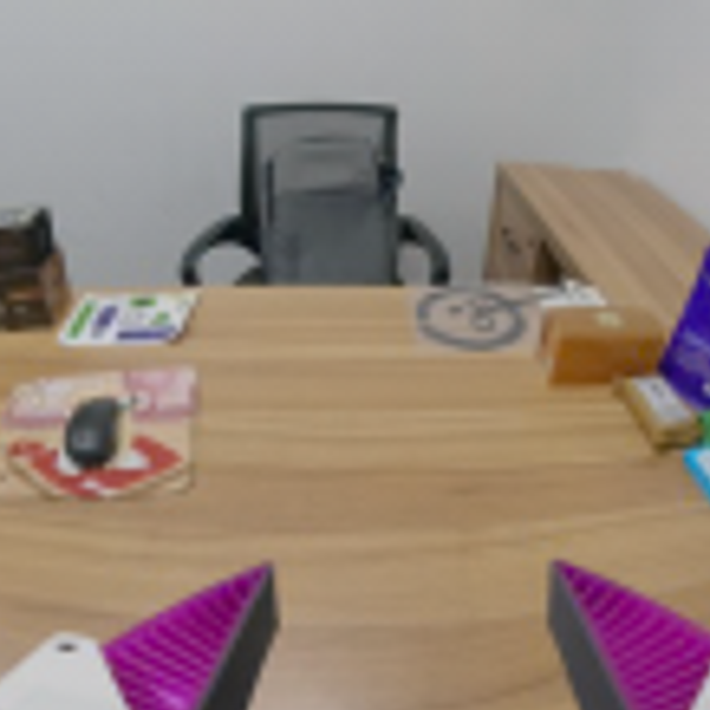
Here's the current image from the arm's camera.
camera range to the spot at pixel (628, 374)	0.678 m
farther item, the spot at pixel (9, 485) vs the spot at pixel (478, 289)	The spot at pixel (478, 289)
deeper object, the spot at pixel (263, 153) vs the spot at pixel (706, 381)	The spot at pixel (263, 153)
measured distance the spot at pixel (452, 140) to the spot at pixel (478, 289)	1.133 m
